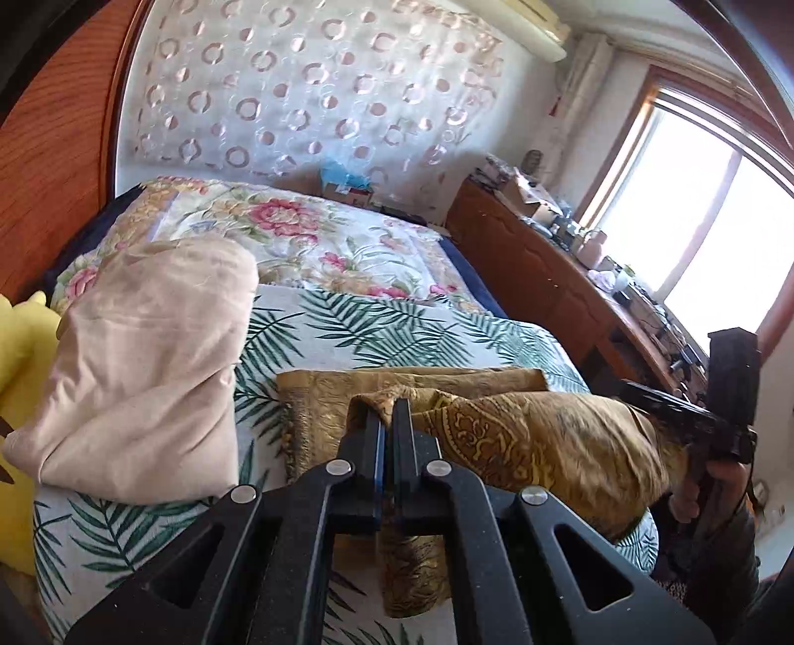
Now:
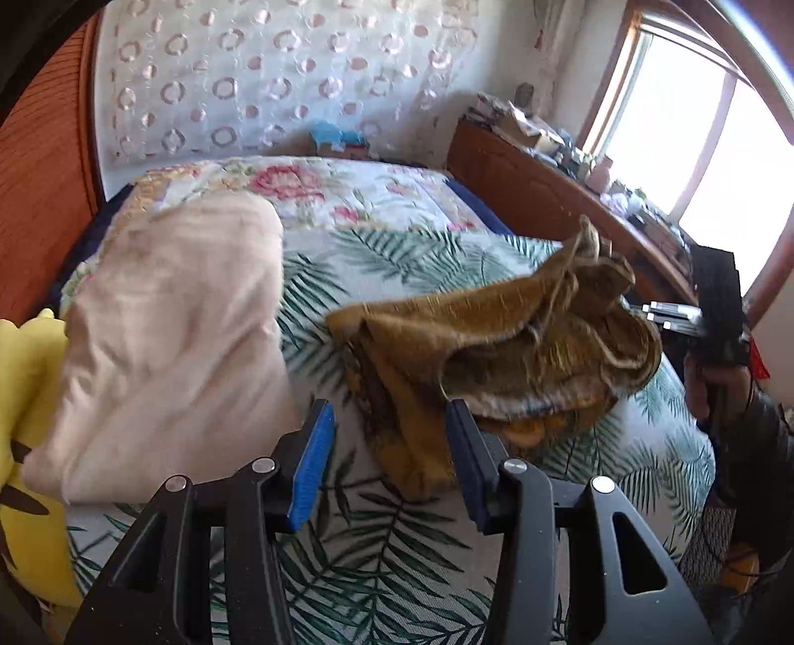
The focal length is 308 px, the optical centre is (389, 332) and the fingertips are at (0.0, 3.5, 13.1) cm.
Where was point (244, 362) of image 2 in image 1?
[199, 405]
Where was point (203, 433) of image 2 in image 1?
[157, 455]
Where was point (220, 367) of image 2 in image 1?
[179, 404]
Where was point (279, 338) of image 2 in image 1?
[233, 387]
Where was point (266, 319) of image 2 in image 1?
[224, 370]
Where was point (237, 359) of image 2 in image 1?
[194, 401]
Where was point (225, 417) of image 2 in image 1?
[176, 447]
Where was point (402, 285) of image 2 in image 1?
[353, 354]
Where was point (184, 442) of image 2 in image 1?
[141, 458]
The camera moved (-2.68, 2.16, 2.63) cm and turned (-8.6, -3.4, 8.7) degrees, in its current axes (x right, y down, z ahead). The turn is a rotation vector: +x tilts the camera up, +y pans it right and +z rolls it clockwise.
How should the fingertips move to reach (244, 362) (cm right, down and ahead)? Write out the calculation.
Same point in image 1: (199, 405)
Lens distortion: too large to triangulate
Estimated depth ≈ 15.5 cm
Right of the camera ≈ -7.9 cm
Down from the camera ≈ 1.6 cm
From the fingertips = (right, down, depth) - fingertips = (-7.9, 1.6, 15.5) - (0.0, 3.5, 13.1) = (-7.9, -1.9, 2.4) cm
Between the fingers? no
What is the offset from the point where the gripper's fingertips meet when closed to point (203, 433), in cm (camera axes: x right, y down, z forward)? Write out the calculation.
Same point in image 1: (157, 455)
Lens distortion: too large to triangulate
Estimated depth ≈ 12.6 cm
Right of the camera ≈ -9.2 cm
Down from the camera ≈ 5.0 cm
From the fingertips = (right, down, depth) - fingertips = (-9.2, 5.0, 12.6) - (0.0, 3.5, 13.1) = (-9.2, 1.5, -0.5) cm
Between the fingers? no
